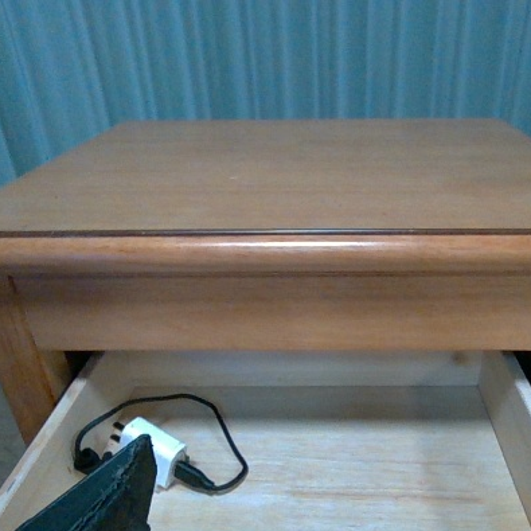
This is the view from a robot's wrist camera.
Input: How far is the fingertip position from the drawer at (334,504)? Use a full sentence.
Output: The gap between the jaw tips and the drawer at (334,504) is about 306 millimetres.
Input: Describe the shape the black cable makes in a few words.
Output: a curved, open loop
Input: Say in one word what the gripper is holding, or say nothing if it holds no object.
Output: nothing
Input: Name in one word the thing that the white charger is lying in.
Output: drawer
